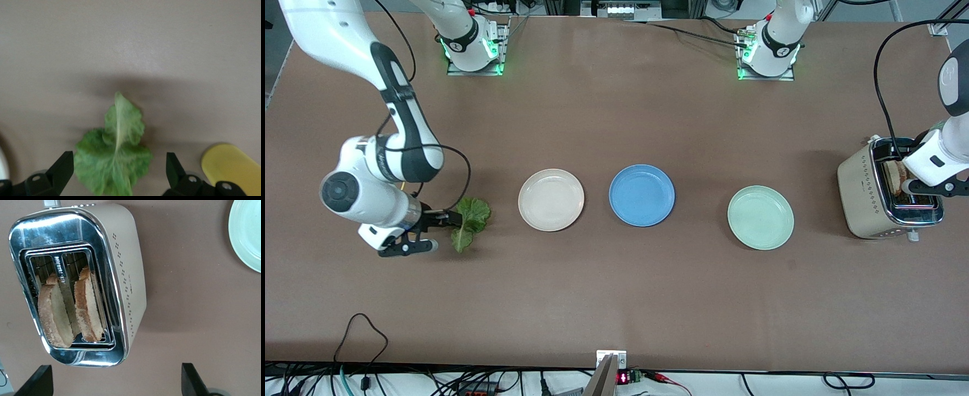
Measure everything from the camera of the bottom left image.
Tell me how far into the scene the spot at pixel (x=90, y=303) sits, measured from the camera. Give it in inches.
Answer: 11.1 inches
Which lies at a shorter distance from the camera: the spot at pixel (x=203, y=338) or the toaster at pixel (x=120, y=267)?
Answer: the toaster at pixel (x=120, y=267)
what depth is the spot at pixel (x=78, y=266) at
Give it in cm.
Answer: 31.6 centimeters
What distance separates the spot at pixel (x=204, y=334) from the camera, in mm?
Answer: 498 millimeters
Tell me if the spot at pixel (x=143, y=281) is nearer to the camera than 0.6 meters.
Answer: yep
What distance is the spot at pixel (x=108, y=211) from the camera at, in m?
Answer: 0.324 meters
